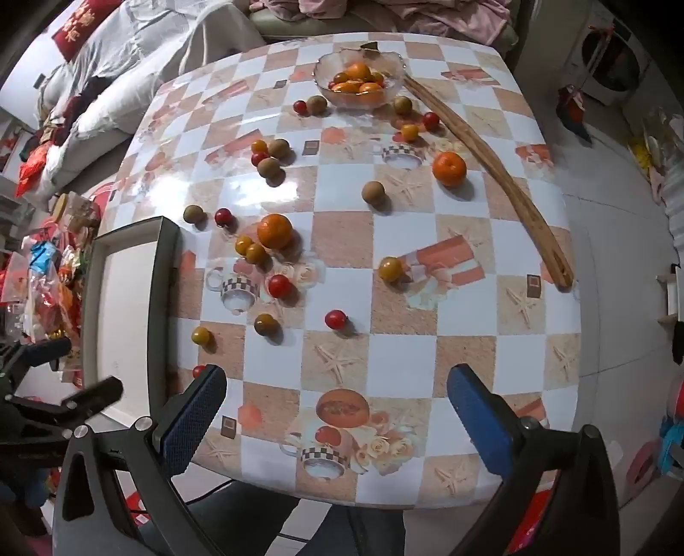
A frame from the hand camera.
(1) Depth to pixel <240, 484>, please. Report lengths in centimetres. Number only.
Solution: 38.2
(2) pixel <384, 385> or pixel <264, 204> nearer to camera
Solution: pixel <384, 385>
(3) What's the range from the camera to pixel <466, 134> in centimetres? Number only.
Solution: 25.6
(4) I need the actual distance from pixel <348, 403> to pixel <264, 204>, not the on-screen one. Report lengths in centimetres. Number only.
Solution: 24.1
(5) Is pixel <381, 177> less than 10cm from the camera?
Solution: no
